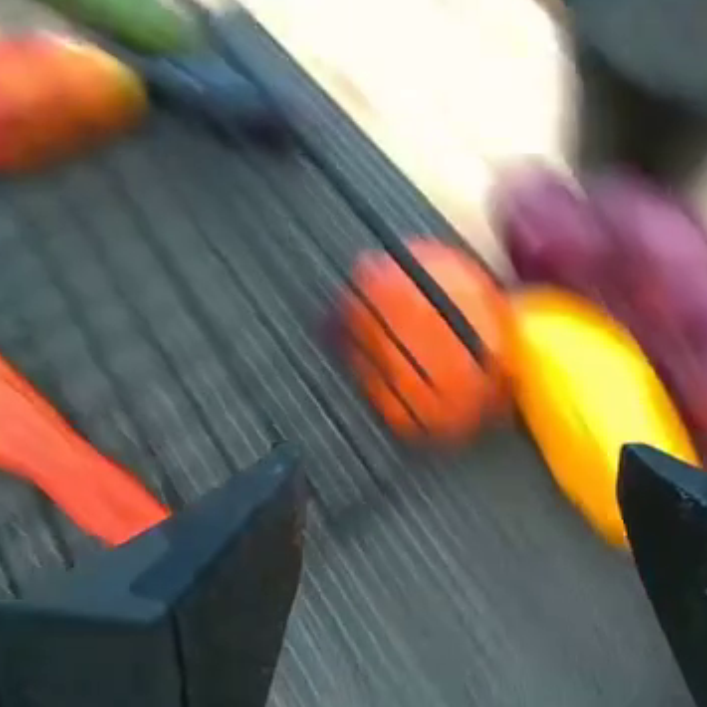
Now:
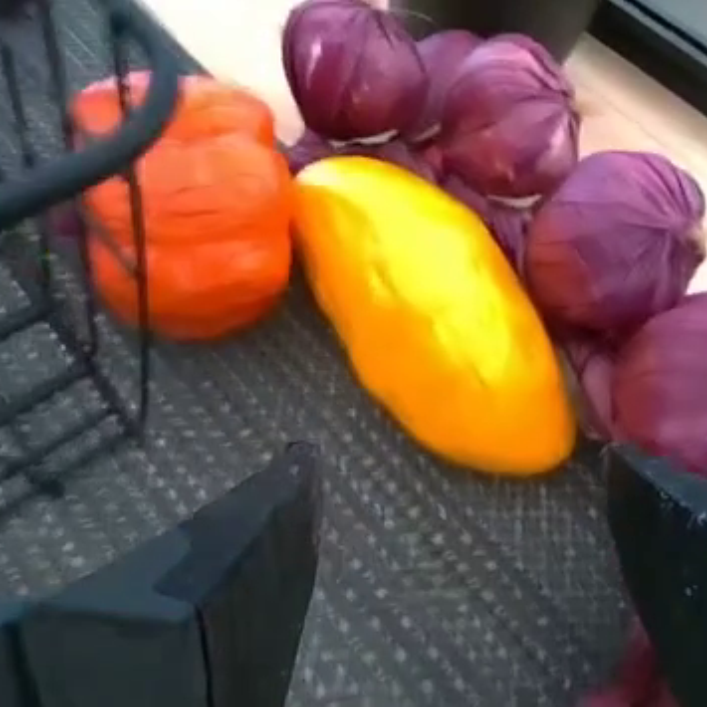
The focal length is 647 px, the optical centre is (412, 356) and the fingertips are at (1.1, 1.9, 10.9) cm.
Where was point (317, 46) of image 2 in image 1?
[536, 240]
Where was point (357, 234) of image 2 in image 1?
[552, 369]
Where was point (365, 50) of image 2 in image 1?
[568, 237]
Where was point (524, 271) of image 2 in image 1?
[687, 398]
